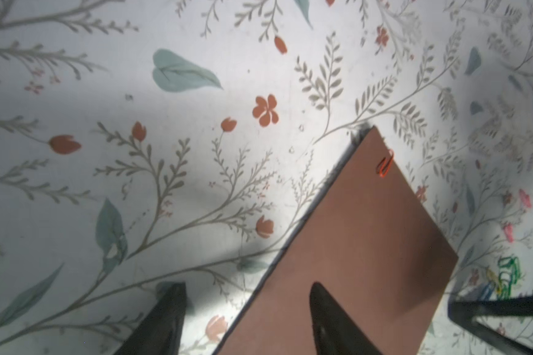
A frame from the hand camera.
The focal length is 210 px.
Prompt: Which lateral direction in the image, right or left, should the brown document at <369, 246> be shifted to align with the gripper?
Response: Left.

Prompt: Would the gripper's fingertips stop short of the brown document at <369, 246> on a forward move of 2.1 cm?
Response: Yep.

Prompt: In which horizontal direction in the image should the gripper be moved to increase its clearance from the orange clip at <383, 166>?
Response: Left.

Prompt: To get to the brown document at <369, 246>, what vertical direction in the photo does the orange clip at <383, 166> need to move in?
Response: Down.

